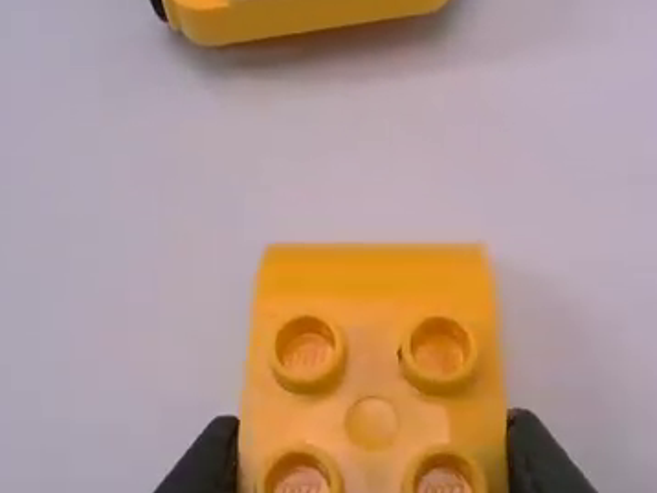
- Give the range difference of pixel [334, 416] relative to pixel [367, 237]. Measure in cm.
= -3.6
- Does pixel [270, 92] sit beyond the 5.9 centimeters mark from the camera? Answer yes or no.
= yes
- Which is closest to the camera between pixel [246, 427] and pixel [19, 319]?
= pixel [246, 427]
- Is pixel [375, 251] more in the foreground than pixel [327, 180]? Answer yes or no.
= yes
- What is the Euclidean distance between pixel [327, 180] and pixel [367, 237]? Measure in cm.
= 1.4
